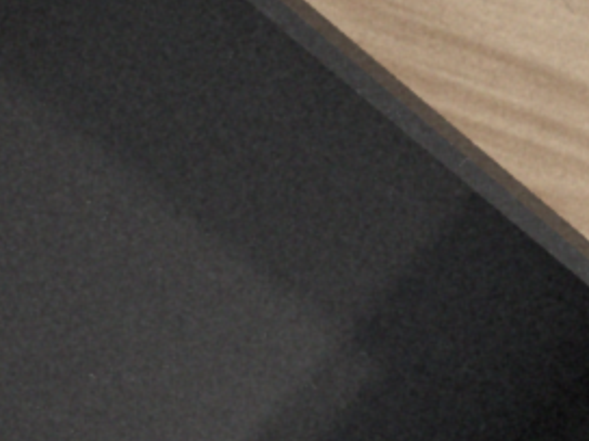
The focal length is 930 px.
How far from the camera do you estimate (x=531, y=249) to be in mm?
250

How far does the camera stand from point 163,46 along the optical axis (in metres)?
0.242

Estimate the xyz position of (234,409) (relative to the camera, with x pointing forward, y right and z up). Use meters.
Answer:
(0.268, -0.017, -0.054)

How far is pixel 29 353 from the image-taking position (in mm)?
267

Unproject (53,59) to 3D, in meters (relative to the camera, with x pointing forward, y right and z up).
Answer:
(0.245, -0.062, 0.042)

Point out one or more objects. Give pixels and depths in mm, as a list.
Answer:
- bin [169, 295]: 260 mm

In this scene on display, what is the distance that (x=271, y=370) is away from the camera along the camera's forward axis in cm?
26.4

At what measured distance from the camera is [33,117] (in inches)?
9.81

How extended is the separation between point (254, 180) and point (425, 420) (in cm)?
8.5

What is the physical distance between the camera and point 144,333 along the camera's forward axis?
0.264m

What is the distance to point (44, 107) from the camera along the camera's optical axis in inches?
9.77

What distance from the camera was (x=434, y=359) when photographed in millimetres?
260
